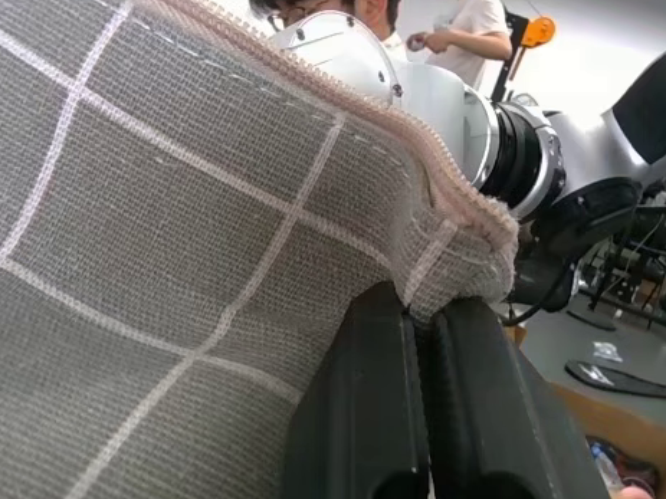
What's the depth to the spot at pixel (206,374)? Use cm. Round it. Reply in plain English.
Answer: In this image, the depth of the spot at pixel (206,374) is roughly 9 cm.
the camera and the pouch at pixel (112,271) less than 20 cm apart? True or false?
Answer: true
Estimate the camera's range to the spot at pixel (170,130). Use cm. Round it. Reply in plain English.
Answer: In this image, the depth of the spot at pixel (170,130) is roughly 10 cm.
